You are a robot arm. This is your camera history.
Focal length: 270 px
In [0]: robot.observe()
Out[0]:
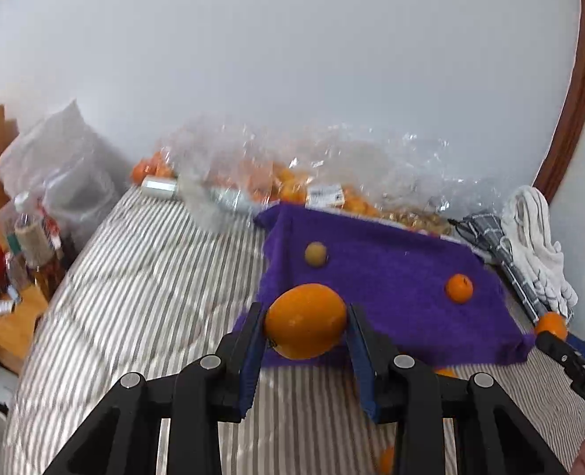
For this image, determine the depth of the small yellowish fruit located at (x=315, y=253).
31.9 centimeters.

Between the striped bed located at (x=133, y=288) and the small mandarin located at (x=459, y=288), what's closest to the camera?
The striped bed.

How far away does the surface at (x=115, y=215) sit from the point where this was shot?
32.8 centimeters.

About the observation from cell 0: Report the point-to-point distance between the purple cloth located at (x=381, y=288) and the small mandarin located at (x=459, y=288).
11.6 centimeters.

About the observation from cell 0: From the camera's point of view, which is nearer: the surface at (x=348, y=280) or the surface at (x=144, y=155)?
The surface at (x=348, y=280).

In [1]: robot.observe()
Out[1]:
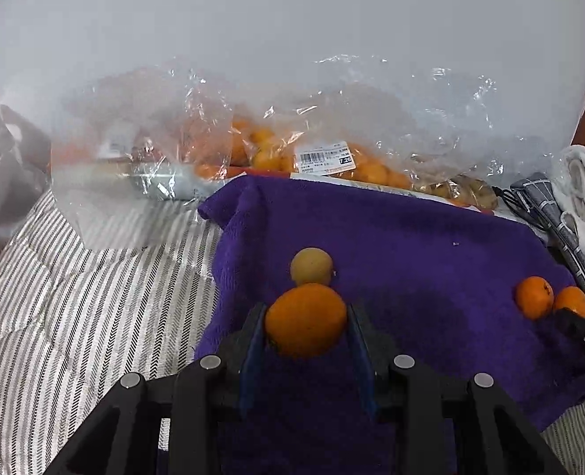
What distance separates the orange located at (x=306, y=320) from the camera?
10.1 centimeters.

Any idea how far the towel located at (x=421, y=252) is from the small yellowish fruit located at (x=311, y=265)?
11.7 centimeters.

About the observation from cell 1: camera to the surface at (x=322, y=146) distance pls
27.0 centimeters.

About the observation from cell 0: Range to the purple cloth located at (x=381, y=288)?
32.4 centimeters.

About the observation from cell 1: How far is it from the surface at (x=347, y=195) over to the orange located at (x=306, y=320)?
13.6 centimeters.

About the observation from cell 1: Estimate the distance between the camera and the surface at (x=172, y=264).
18.0 centimeters.

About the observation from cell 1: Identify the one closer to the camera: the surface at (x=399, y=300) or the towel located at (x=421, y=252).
The surface at (x=399, y=300).

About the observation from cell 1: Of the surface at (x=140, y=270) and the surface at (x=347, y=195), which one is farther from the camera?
The surface at (x=347, y=195).

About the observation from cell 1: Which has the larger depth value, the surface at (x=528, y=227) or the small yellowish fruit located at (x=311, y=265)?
The surface at (x=528, y=227).

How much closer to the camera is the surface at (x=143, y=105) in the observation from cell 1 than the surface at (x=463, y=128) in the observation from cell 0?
25.2 centimeters.

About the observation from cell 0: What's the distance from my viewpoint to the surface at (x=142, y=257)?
28.4 centimeters.

